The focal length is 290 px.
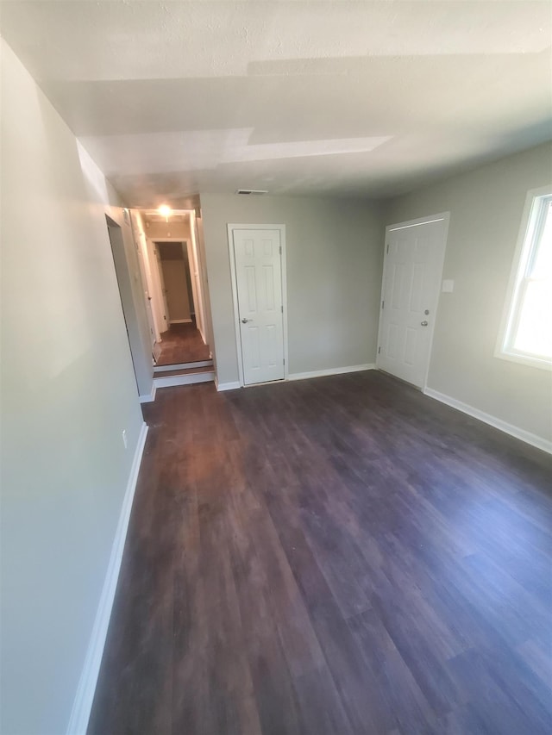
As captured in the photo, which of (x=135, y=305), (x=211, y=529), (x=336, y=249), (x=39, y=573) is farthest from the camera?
(x=336, y=249)

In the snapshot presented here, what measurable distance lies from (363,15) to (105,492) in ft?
7.96

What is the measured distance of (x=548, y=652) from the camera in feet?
3.98

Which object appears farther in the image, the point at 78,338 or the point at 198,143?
the point at 198,143

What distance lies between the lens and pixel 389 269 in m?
4.11

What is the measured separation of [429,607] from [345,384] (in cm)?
284

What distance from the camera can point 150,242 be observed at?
6625mm

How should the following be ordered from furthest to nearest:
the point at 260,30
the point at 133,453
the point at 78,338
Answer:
the point at 133,453, the point at 78,338, the point at 260,30

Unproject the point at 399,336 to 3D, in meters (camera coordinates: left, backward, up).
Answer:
(-1.75, -4.07, 0.44)

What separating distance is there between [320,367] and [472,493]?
2627 mm

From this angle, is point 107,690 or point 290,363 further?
point 290,363

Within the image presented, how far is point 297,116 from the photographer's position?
1707 mm

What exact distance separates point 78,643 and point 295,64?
2.55m

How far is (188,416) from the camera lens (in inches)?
130

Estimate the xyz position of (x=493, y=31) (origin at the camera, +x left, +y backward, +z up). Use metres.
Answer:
(-0.87, -1.15, 1.35)

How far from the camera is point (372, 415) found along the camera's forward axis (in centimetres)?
319

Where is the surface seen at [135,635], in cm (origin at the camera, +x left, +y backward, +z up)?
(64, -130, -122)

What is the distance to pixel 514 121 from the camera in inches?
73.7

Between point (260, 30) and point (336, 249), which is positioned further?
point (336, 249)

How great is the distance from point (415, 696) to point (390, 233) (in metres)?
4.39

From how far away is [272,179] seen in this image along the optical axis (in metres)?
2.87

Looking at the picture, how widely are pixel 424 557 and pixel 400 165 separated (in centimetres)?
310

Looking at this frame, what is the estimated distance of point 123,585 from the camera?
152 cm
